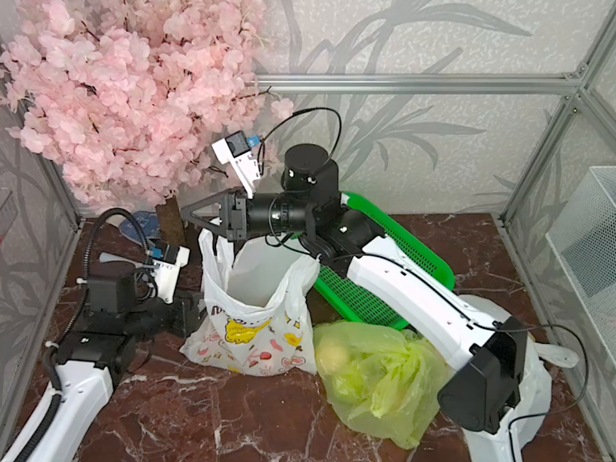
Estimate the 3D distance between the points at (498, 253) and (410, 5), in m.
0.63
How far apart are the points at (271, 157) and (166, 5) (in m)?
0.32
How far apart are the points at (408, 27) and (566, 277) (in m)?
0.57
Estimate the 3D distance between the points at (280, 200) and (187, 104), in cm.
24.7
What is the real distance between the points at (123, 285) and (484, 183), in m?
0.98
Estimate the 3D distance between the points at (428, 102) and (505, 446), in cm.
74.4
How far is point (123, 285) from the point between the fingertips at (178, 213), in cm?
12.7
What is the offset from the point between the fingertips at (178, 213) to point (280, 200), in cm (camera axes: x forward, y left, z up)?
-2.6, -14.8, 1.6
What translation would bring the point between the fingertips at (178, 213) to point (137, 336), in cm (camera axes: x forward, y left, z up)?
0.6, 6.1, -17.9
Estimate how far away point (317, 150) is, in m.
0.60
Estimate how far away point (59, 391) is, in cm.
51.6
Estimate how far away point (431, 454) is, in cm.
84.6
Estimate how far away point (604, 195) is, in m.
0.75
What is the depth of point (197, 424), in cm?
87.8
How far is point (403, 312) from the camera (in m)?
0.56
